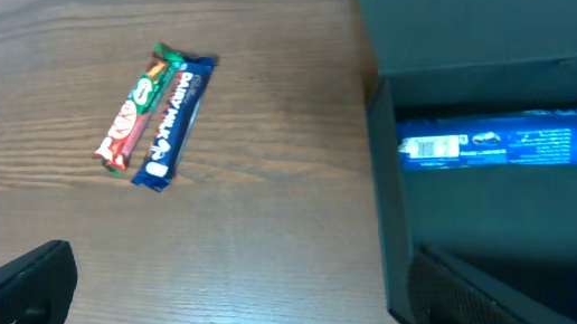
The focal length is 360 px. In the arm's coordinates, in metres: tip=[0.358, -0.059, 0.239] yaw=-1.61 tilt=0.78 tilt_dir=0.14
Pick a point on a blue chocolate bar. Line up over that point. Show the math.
Blue chocolate bar: pixel (531, 137)
Spot straight below the gripper: (283, 251)
Gap right in the image ≈ 0.196 m
Gap up in the image ≈ 0.086 m
Image right, in the arm's axes = (cos(yaw), sin(yaw)) = (cos(-1.61), sin(-1.61)) = (-0.039, -0.999)
Image up, in the arm's axes = (-sin(yaw), cos(yaw)) = (0.999, -0.039)
Move = gap right × image right + gap up × image up = 0.196 × (-0.039, -0.999) + 0.086 × (0.999, -0.039) = (0.078, -0.199) m
Target = tip + move = (0.358, -0.059) + (0.078, -0.199) = (0.436, -0.258) m
Distance to move = √(0.078² + (-0.199)²) = 0.214 m
Lined up to begin with (within 0.02 m)? 0.214 ≥ 0.02, so no
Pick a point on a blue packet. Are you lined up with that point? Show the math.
Blue packet: pixel (153, 177)
Spot straight below the gripper: (283, 251)
Gap right in the image ≈ -0.122 m
Gap up in the image ≈ 0.067 m
Image right, in the arm's axes = (cos(yaw), sin(yaw)) = (cos(-1.61), sin(-1.61)) = (-0.039, -0.999)
Image up, in the arm's axes = (-sin(yaw), cos(yaw)) = (0.999, -0.039)
Move = gap right × image right + gap up × image up = -0.122 × (-0.039, -0.999) + 0.067 × (0.999, -0.039) = (0.072, 0.119) m
Target = tip + move = (0.358, -0.059) + (0.072, 0.119) = (0.430, 0.060) m
Distance to move = √(0.072² + 0.119²) = 0.139 m
Lined up (within 0.02 m)? 0.139 ≥ 0.02, so no
